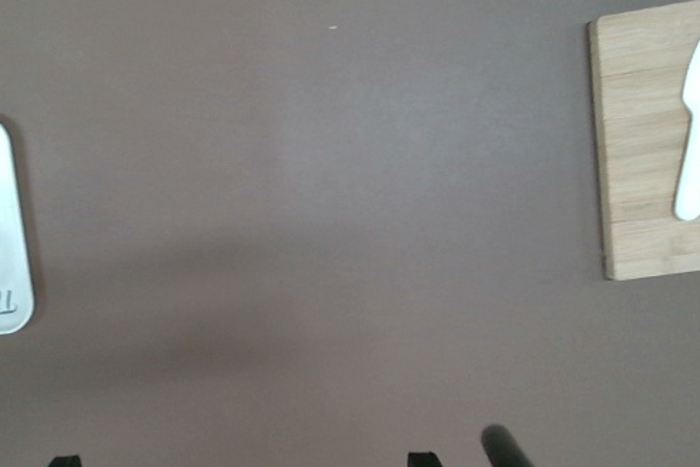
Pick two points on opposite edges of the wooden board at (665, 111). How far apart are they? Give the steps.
Physical size ≈ 23.6 cm
Endpoints: (660, 8), (674, 272)
Apparent size = √((674 − 660)² + (272 − 8)²) = 264 px
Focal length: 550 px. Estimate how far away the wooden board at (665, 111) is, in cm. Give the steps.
Depth = focal length × physical size ÷ apparent size = 550 × 23.6 ÷ 264 = 49.2 cm
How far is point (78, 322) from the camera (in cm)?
56.0
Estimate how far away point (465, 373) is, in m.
0.546
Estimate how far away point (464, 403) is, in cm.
55.0
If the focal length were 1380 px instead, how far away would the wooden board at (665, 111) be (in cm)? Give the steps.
Depth = focal length × physical size ÷ apparent size = 1380 × 23.6 ÷ 264 = 123.4 cm
